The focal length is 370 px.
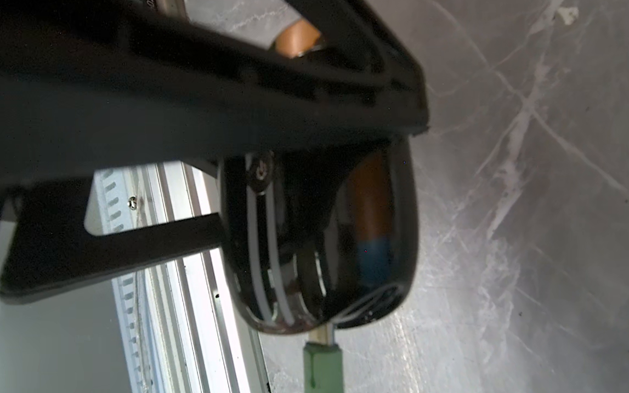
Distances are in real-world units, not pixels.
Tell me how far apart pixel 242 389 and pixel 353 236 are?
20.1 cm

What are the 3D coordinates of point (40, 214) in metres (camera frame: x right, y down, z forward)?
(-0.066, 0.004, 0.091)

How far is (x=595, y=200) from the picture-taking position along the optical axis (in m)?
0.14

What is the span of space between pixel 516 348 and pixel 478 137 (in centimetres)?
8.5

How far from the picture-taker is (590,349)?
0.439 feet

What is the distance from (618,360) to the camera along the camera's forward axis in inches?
5.09

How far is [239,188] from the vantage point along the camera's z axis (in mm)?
92

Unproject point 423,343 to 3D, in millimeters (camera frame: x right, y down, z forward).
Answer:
(52, 65, 170)

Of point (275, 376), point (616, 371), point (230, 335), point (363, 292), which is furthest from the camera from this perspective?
point (230, 335)

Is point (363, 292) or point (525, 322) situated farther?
point (525, 322)

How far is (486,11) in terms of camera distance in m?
0.16

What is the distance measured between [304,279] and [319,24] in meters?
0.05

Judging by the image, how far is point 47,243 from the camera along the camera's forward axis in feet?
0.29

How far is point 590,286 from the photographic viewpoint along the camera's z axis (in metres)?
0.14

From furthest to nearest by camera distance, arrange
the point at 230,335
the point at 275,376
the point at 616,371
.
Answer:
the point at 230,335 > the point at 275,376 > the point at 616,371

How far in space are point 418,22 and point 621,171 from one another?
10.2 cm

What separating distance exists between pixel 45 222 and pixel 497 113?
16.0 cm

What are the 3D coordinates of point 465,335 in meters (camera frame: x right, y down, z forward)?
(0.068, 0.058, 0.160)

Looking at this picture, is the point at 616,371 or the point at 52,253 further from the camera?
the point at 616,371

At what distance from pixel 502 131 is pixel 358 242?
0.11 meters

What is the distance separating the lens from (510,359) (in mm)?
149

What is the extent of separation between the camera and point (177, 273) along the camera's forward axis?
27.7 cm
